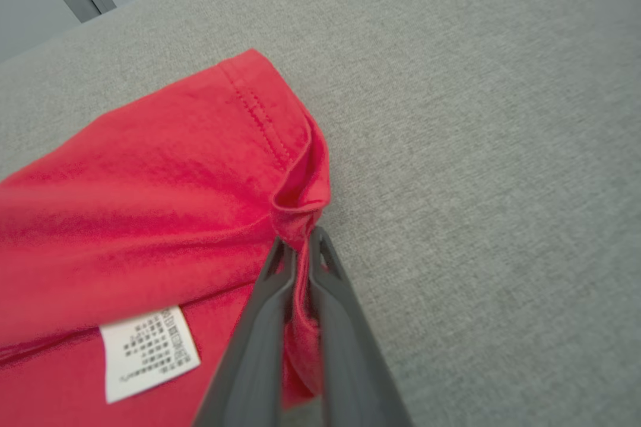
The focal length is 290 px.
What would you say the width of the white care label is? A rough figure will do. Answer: 3 cm
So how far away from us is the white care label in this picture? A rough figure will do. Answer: 9 cm
